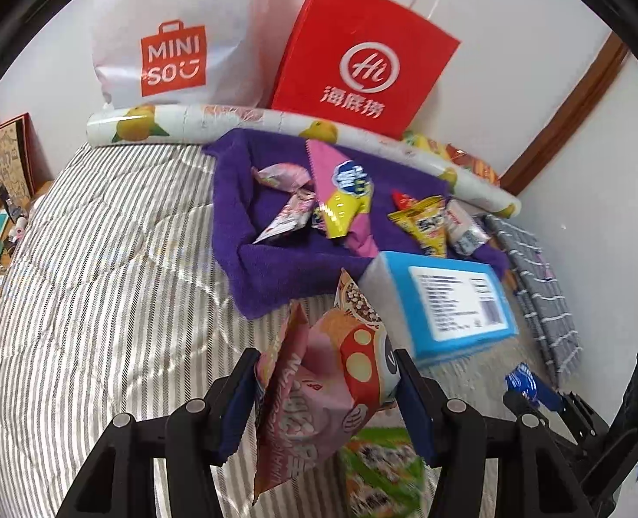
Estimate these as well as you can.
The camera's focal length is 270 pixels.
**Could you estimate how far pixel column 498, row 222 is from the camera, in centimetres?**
Approximately 42.4 centimetres

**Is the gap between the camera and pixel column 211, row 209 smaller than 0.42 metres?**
Yep

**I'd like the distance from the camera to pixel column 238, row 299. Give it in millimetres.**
Approximately 185 millimetres

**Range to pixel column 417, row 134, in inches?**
Approximately 18.5 inches

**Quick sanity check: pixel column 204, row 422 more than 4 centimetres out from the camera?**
Yep

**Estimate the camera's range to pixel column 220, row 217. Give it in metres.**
Approximately 0.196 metres

